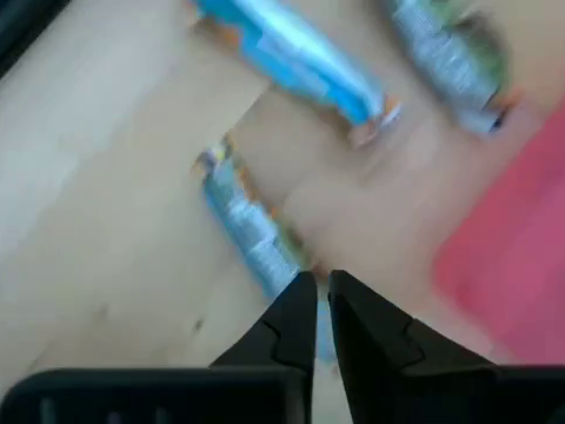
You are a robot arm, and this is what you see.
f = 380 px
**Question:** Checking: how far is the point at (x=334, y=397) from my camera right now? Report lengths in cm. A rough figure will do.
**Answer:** The depth is 21 cm.

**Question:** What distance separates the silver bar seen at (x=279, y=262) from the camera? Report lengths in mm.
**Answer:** I'd estimate 184 mm.

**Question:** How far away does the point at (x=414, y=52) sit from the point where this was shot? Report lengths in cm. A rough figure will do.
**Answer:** It's roughly 21 cm from the lens.

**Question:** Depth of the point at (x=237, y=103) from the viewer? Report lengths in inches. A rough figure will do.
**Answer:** Estimated at 8 in.

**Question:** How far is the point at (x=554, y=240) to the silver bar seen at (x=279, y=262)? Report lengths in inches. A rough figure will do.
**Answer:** My estimate is 6 in.

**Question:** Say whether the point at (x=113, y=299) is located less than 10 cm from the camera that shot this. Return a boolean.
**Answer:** false

